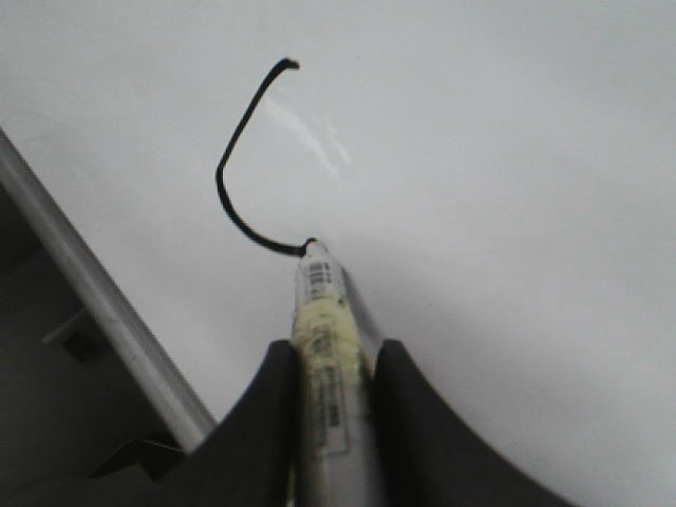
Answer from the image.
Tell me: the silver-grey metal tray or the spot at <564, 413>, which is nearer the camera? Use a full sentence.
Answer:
I can't see the silver-grey metal tray here.
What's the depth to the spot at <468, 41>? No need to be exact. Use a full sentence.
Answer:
In camera coordinates, the spot at <468, 41> has a depth of 160 mm.
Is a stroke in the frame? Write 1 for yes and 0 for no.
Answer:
1
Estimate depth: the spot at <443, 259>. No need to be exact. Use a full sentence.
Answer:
The camera is separated from the spot at <443, 259> by 162 mm.
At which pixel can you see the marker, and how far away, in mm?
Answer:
<322, 295>, 127 mm
